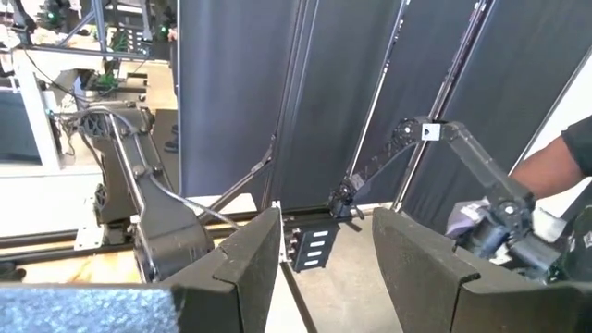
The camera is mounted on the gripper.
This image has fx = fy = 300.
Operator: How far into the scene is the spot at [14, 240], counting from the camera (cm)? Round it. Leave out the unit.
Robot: 64
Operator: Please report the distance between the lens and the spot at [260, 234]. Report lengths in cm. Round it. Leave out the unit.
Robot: 8
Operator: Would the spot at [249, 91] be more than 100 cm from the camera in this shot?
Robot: yes
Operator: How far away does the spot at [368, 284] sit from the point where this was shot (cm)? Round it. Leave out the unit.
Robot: 175
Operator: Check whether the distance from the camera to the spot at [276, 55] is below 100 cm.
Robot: no
